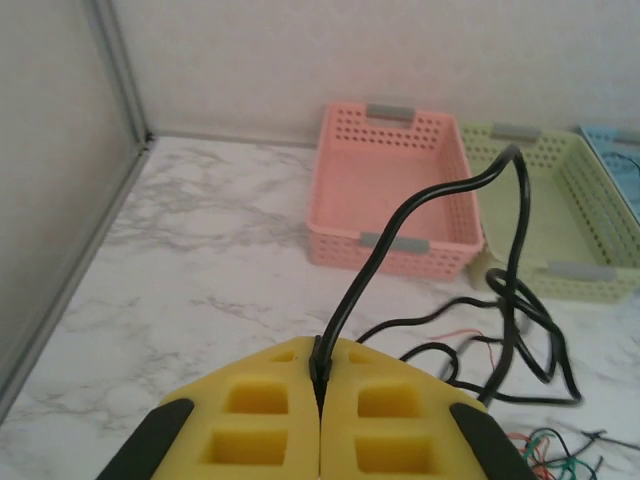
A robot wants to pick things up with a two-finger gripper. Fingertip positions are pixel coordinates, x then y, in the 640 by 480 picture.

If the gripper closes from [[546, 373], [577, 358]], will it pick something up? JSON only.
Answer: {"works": false, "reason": "slips"}

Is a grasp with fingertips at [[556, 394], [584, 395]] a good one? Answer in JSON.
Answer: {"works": true}

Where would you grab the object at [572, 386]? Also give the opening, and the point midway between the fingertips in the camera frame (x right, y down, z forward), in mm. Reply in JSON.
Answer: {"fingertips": [[539, 355], [592, 394]], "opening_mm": 62, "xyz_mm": [276, 151, 432]}

